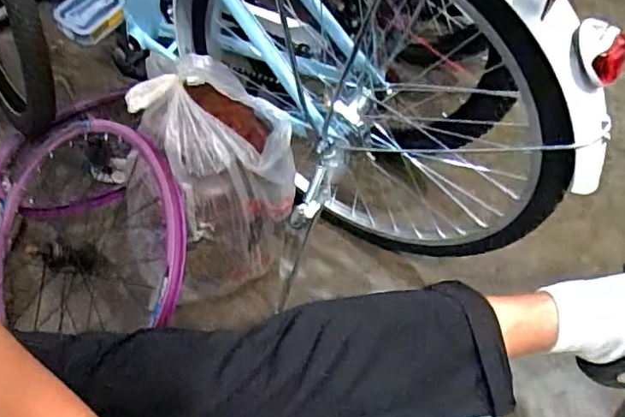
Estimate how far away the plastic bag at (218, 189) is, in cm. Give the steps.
Endpoints: (154, 55), (222, 296)
Real size ≈ 37.0 cm
Size in the image = √((222 − 154)² + (296 − 55)²) = 250 px
Focal length ≈ 550 px
Depth = focal length × real size ÷ size in the image = 550 × 37.0 ÷ 250 = 81.4 cm
